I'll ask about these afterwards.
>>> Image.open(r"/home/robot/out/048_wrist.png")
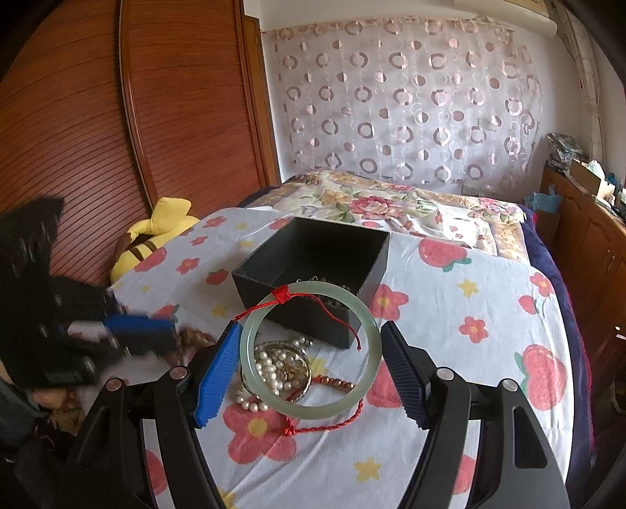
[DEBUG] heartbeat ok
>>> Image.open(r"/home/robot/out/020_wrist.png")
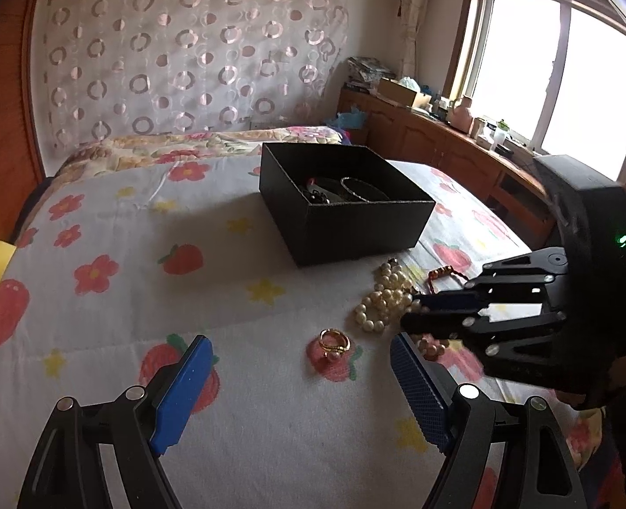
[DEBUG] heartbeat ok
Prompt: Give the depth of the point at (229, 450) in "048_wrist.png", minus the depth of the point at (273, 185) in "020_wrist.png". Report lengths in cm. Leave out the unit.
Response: -9.5

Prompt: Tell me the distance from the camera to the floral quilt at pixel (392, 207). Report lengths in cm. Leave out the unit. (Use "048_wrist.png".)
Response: 105.3

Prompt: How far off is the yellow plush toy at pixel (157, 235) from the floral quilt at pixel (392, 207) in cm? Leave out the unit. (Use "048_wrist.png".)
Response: 97.0

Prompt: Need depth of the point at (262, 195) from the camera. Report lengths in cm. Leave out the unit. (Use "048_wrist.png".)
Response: 127.9

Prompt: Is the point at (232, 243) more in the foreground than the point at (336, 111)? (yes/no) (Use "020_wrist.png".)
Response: Yes.

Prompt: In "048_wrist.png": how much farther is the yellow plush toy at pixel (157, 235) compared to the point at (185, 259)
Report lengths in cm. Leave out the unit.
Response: 29.3

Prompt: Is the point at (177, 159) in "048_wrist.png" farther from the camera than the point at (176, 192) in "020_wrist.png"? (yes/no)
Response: Yes.

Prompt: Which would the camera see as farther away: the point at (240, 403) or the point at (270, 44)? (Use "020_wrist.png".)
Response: point at (270, 44)

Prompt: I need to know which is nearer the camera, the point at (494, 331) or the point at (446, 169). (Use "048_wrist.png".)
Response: point at (494, 331)

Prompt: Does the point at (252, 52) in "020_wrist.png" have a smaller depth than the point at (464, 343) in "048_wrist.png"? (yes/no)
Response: No.

